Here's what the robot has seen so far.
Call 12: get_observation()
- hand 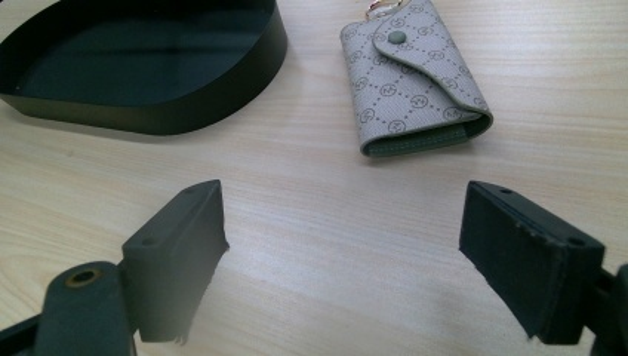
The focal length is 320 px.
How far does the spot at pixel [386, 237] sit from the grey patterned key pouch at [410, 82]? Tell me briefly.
Looks like 3.3 in.
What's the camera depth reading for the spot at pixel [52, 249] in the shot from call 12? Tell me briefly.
Approximately 7.6 in.
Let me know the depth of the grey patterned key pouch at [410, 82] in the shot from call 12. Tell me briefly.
6.7 in.
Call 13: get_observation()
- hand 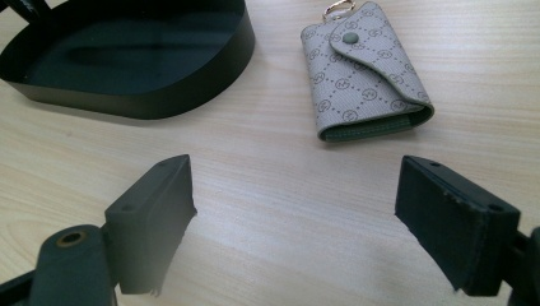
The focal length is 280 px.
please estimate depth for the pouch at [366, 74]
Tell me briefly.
About 6.7 in.
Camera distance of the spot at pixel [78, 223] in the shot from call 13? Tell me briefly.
Maybe 7.4 in.
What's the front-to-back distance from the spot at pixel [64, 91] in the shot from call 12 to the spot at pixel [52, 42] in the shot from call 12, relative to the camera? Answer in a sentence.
My estimate is 1.9 in.
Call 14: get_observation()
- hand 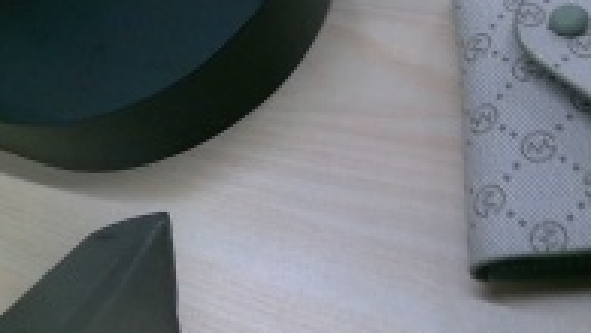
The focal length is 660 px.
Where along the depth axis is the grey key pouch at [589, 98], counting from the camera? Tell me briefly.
Approximately 6.1 in.
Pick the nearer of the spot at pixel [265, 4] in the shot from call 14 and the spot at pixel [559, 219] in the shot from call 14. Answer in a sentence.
It looks like the spot at pixel [559, 219] in the shot from call 14 is nearer.
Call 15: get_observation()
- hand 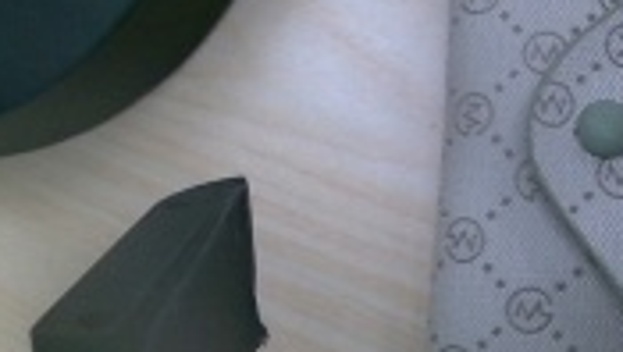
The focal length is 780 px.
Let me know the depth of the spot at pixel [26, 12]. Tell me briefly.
Close to 7.6 in.
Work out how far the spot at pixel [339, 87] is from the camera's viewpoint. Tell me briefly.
About 6.9 in from the camera.
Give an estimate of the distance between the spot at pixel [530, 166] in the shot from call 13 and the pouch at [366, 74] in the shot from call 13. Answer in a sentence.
It's about 3.8 in.
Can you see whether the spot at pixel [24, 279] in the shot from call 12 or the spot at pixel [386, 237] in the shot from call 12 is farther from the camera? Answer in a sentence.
The more distant is the spot at pixel [24, 279] in the shot from call 12.
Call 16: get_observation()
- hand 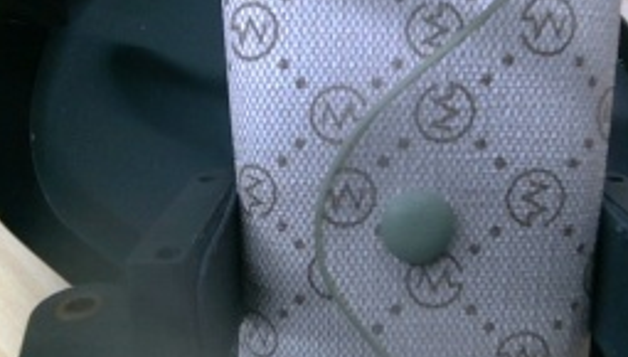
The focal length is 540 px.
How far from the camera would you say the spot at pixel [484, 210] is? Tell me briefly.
2.6 in.
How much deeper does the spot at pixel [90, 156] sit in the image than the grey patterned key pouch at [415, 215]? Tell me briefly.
7.3 in.
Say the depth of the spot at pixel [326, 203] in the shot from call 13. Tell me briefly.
Around 6.1 in.
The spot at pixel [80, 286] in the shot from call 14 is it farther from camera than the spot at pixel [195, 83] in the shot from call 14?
no
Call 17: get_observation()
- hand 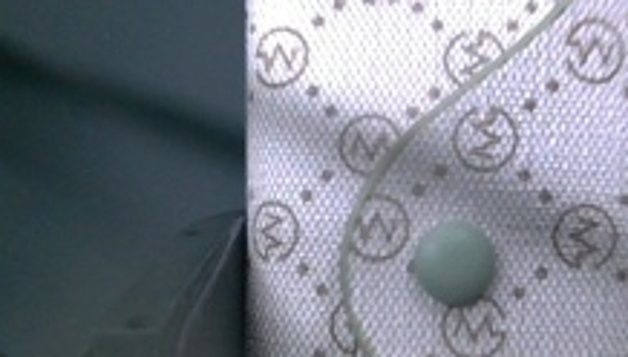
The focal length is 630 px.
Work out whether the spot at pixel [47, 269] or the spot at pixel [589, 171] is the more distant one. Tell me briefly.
The spot at pixel [47, 269], I'd say.
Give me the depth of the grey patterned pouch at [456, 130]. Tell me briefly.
Around 2.7 in.
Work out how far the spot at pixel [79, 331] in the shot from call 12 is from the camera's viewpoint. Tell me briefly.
Maybe 1.9 in.
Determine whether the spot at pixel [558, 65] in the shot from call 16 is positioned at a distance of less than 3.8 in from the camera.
yes
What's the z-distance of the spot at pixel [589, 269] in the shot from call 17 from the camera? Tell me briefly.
Roughly 2.6 in from the viewpoint.
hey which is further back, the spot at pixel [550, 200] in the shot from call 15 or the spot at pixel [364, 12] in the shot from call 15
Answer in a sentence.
The spot at pixel [364, 12] in the shot from call 15 is further.
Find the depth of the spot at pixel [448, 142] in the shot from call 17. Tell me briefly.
Roughly 2.7 in from the viewpoint.
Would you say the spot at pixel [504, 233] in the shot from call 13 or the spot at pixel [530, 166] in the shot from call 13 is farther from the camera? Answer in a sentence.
It's the spot at pixel [530, 166] in the shot from call 13.
